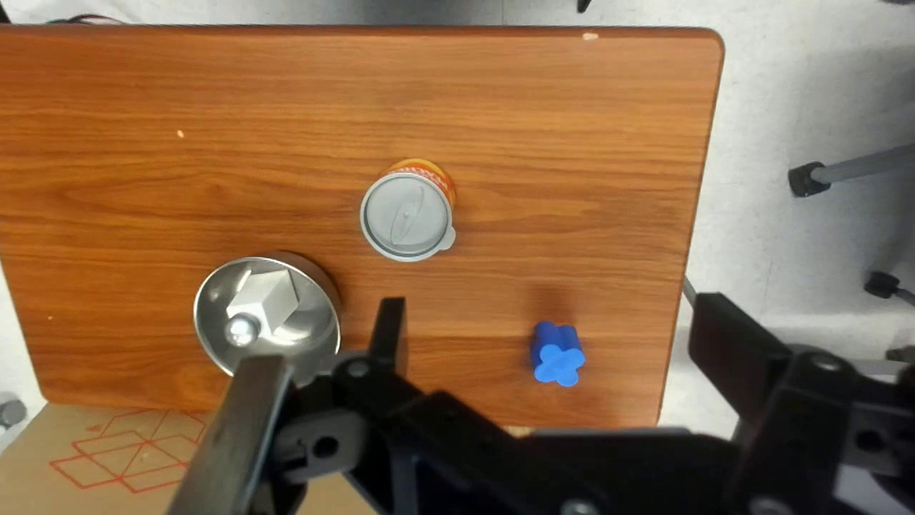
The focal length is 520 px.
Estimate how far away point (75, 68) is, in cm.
39.6
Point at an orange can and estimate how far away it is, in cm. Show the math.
Location: (407, 217)
Edge pixels: (359, 212), (451, 209)
Span in pixels = √((451 - 359)² + (212 - 209)²) = 92 px
True span ≈ 6.6 cm
Distance from the camera = focal length · true span / span in pixels = 520 · 6.6 / 92 = 37.3 cm
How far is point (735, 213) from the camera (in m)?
1.167
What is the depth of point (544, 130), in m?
0.397
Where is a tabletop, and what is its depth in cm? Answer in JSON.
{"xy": [543, 107], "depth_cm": 39.1}
